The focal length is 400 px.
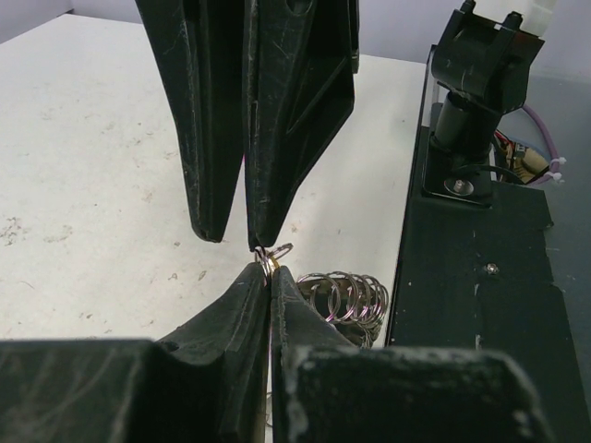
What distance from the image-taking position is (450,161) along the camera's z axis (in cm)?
45.6

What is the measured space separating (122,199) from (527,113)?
53.5 centimetres

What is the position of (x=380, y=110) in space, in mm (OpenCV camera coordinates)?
(116, -151, 547)

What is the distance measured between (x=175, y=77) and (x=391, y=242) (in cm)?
28.3

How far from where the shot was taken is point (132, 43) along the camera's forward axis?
2.224ft

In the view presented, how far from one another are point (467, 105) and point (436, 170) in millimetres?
72

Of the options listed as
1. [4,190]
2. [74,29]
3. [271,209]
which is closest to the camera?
[271,209]

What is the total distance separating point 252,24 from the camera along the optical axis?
12.2cm

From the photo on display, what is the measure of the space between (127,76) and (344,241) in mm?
439

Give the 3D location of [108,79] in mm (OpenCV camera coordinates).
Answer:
(-277, -210, 584)

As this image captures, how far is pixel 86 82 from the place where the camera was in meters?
0.575

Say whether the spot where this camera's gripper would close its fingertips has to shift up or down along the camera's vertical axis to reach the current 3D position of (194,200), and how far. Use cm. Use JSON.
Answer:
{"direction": "up", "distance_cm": 2.6}

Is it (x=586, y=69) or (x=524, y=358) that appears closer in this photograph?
(x=524, y=358)

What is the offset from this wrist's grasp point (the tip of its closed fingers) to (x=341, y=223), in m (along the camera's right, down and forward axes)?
(0.054, -0.016, 0.241)

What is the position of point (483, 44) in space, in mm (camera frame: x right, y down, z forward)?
(169, -159, 364)

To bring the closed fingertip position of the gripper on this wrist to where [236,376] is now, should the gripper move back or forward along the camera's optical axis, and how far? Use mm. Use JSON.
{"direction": "back", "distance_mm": 81}

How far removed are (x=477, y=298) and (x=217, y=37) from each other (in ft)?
0.962

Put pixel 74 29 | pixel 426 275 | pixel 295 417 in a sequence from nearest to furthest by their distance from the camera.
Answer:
pixel 295 417, pixel 426 275, pixel 74 29

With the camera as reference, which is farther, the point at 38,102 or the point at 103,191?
the point at 38,102

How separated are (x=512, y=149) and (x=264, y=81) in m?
0.464

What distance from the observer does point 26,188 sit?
40.5 cm

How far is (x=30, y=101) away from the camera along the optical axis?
0.532 m

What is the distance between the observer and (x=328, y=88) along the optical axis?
158 mm

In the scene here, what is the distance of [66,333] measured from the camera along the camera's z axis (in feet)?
0.959

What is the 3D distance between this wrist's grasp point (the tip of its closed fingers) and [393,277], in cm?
22.0

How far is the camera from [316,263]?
1.158 ft

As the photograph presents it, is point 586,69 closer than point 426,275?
No
